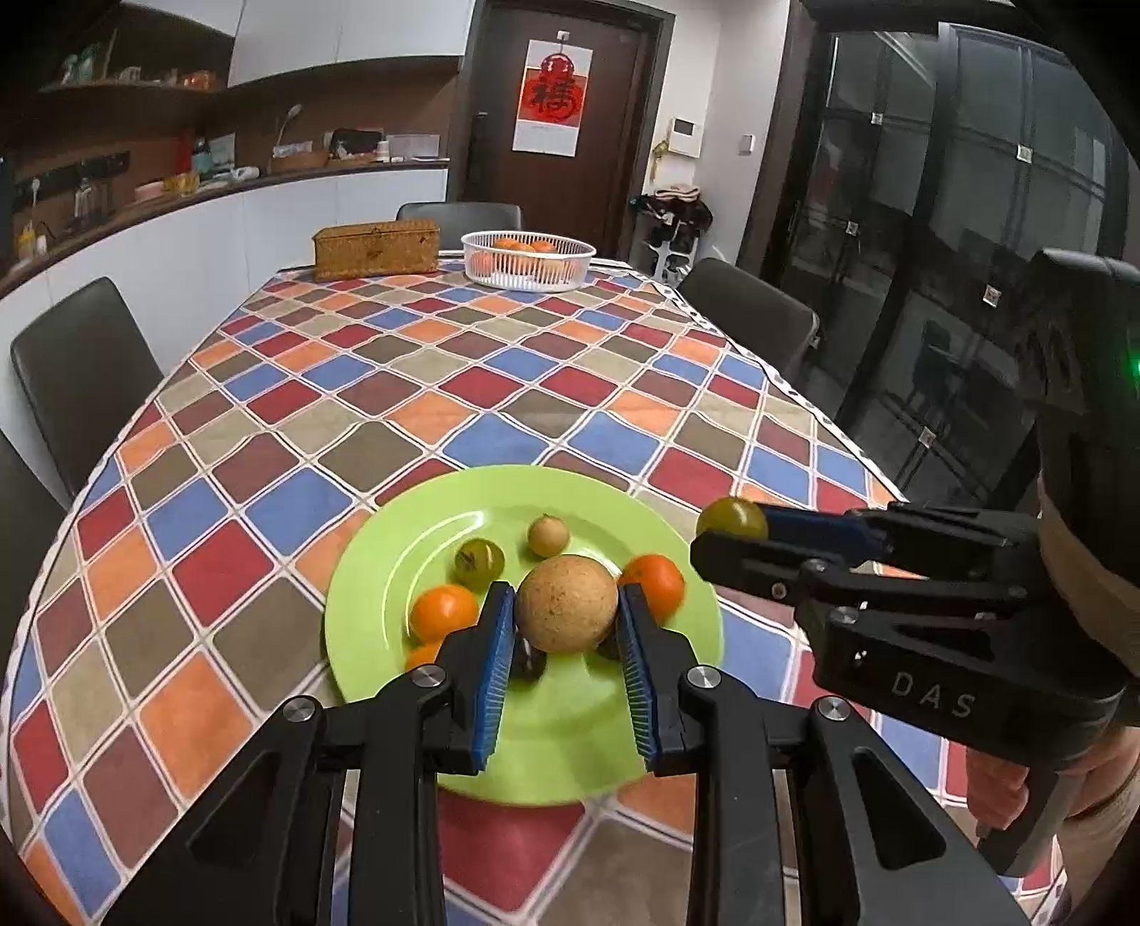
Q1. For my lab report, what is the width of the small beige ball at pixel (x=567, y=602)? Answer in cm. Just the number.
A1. 2.6

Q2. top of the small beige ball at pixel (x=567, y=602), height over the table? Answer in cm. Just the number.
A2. 12.8

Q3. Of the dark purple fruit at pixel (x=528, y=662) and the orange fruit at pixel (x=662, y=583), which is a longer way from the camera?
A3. orange fruit

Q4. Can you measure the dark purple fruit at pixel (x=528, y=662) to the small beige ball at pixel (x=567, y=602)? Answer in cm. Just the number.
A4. 10.8

